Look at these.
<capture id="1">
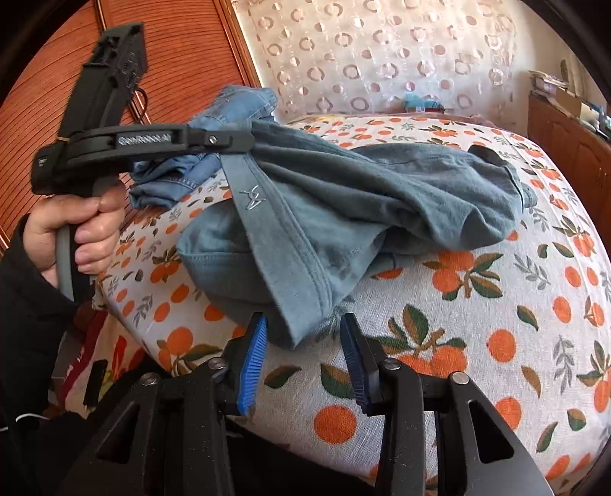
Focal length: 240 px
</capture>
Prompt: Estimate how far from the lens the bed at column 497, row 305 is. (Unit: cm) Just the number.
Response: 10.8

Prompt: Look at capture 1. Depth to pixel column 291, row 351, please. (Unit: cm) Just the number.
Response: 13.0

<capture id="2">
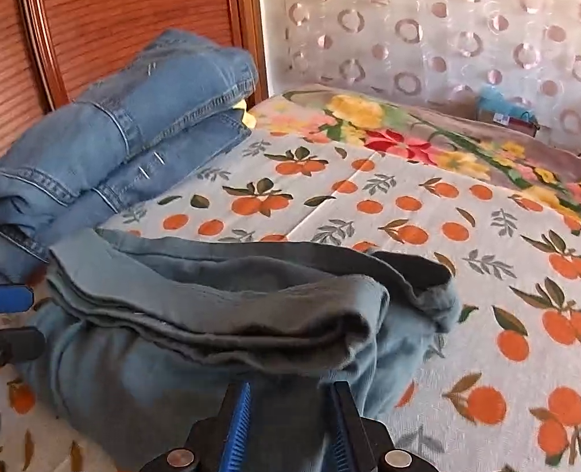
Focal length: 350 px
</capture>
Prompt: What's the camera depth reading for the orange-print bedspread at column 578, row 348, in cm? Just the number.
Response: 15.4

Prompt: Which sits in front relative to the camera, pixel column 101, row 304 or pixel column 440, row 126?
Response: pixel column 101, row 304

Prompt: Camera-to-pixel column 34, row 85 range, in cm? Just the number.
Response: 61.7

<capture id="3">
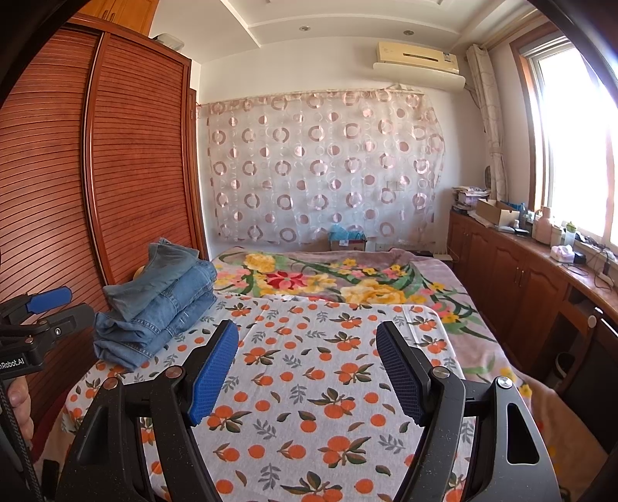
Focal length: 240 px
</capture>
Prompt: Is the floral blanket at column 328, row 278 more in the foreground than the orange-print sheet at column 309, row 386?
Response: No

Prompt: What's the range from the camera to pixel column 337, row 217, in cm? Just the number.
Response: 219.2

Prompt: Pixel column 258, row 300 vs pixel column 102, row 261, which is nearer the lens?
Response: pixel column 258, row 300

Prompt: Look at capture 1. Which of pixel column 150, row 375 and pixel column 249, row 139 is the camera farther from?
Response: pixel column 249, row 139

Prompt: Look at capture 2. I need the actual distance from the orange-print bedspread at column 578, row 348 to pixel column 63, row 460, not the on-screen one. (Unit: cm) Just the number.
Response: 29.8

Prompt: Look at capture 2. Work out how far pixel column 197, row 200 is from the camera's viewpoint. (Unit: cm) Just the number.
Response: 29.2

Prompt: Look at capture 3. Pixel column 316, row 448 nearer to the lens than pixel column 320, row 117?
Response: Yes

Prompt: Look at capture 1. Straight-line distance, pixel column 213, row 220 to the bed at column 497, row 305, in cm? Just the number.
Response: 19.2

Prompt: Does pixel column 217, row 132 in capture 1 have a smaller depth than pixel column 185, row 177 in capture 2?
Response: Yes

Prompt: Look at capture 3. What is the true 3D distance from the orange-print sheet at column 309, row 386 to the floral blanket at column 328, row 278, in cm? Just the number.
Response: 93.6

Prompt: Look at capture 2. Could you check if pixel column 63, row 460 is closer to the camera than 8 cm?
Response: No

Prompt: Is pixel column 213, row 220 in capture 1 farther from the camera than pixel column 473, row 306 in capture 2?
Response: No

